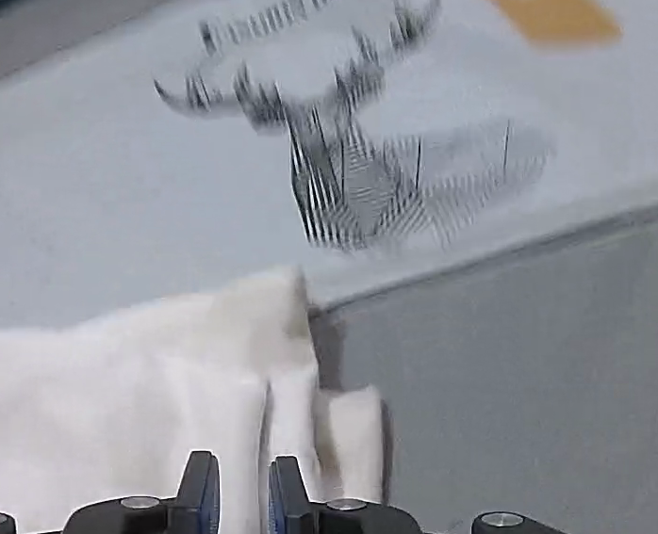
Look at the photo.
Please tell me the depth of the spot at (211, 108) as seen from the camera. Measure in inches. Just the number.
15.7
The spot at (38, 257) — depth, in inches? Just the number.
13.9
What's the distance from my viewpoint to the spot at (62, 324), in inches? Just the number.
12.4
Please tell me the depth of the spot at (324, 368) as seen from the camera. Measure in inches. Just the number.
10.4
